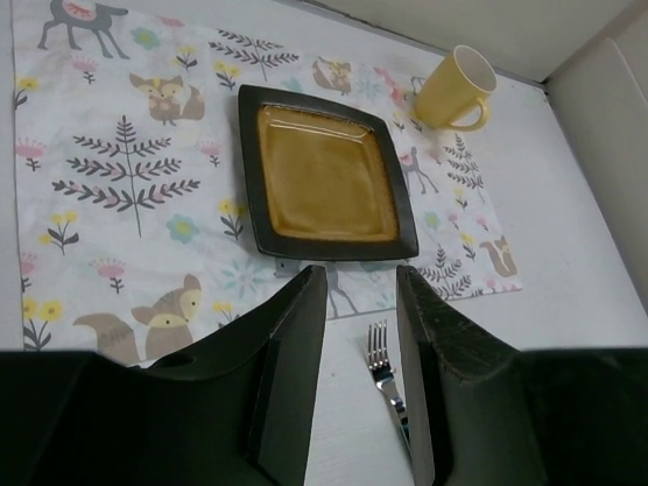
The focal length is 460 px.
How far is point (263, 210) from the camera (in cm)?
42.8
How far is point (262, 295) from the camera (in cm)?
41.1
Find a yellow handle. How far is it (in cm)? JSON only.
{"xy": [485, 112], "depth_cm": 64.9}
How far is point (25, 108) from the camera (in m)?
0.363
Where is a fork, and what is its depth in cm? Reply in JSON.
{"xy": [379, 365], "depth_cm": 44.7}
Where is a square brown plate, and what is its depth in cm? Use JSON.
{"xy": [324, 178], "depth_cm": 50.6}
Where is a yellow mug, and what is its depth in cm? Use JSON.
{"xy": [459, 87], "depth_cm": 60.0}
